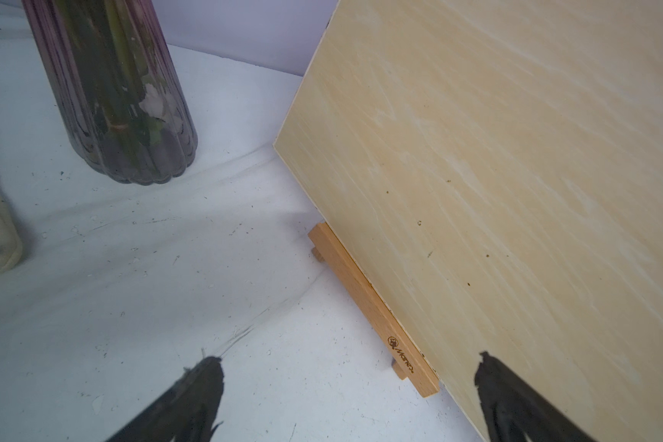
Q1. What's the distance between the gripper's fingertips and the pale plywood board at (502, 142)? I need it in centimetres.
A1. 16.2 centimetres

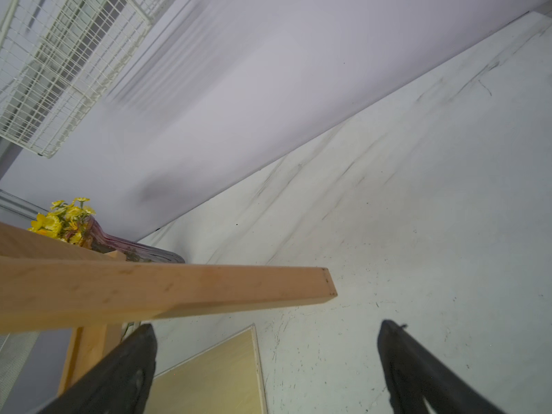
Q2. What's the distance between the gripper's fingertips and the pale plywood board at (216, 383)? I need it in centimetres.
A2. 33.4 centimetres

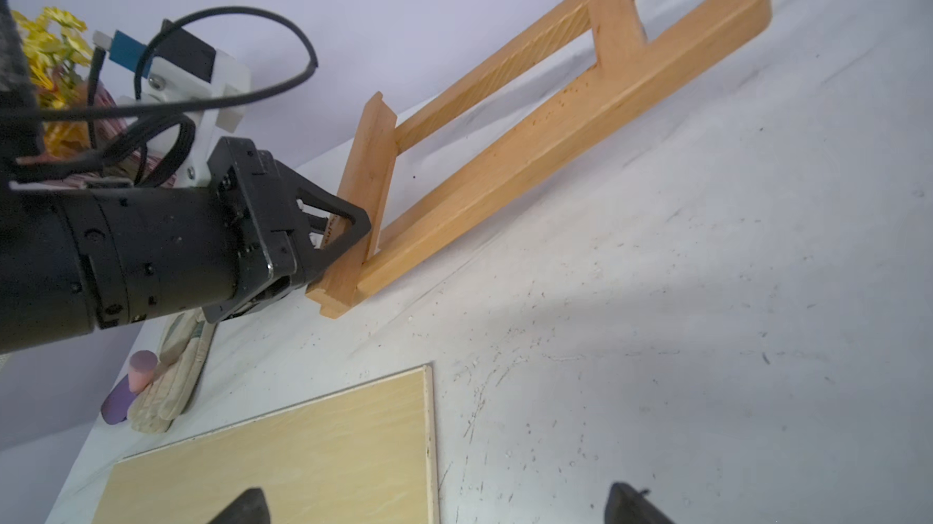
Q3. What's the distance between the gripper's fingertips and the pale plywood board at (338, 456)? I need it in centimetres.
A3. 19.2 centimetres

